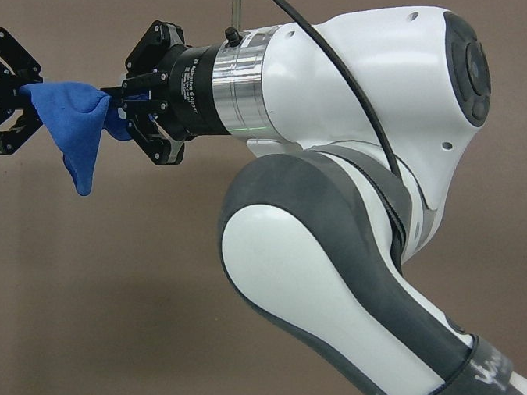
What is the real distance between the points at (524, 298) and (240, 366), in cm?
46.0
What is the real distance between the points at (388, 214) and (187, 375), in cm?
61.7
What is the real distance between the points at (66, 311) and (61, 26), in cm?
46.2
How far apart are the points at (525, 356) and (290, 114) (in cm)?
68.5
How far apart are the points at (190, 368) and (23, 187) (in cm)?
38.8
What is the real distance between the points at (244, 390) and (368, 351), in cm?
59.8
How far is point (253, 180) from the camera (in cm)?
29.5
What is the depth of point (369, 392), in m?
0.286
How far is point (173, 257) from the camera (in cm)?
84.2
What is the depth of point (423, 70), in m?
0.303
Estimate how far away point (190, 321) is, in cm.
83.4
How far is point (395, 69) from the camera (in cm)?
31.0
